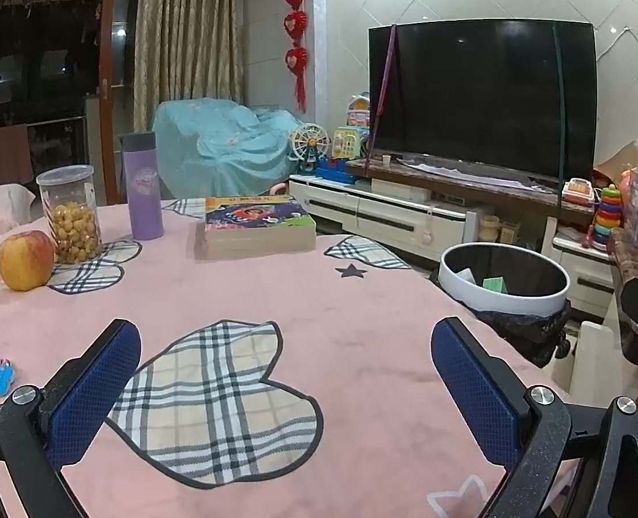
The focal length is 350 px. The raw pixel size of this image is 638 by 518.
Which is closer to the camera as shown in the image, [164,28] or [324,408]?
[324,408]

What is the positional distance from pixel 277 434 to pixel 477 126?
160.7 cm

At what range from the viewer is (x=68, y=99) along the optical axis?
2631mm

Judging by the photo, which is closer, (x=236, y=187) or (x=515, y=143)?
(x=515, y=143)

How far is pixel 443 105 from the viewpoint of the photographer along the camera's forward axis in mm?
1529

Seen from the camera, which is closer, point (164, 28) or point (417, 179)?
point (417, 179)

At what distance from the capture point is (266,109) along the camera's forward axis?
2445 mm

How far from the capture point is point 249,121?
226.4cm

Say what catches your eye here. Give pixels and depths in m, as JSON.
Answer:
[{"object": "book", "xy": [257, 224], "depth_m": 0.554}, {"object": "pink-clothed counter", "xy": [357, 302], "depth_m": 0.430}, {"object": "purple bottle", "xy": [143, 193], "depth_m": 0.558}, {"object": "snack jar", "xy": [69, 216], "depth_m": 0.459}, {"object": "apple", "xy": [25, 259], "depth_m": 0.353}]

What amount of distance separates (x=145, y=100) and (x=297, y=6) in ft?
4.388

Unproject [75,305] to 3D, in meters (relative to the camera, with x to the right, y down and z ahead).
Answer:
(-0.296, 0.066, 0.361)

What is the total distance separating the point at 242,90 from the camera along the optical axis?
283.3 centimetres

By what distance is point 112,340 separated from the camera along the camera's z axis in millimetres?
86

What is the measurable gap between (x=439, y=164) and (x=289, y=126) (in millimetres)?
1020

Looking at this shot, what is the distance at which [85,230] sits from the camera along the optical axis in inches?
18.88

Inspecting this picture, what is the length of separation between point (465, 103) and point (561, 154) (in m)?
0.538

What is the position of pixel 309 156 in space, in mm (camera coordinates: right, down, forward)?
(-56, -637, 2140)

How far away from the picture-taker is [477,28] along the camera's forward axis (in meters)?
1.254
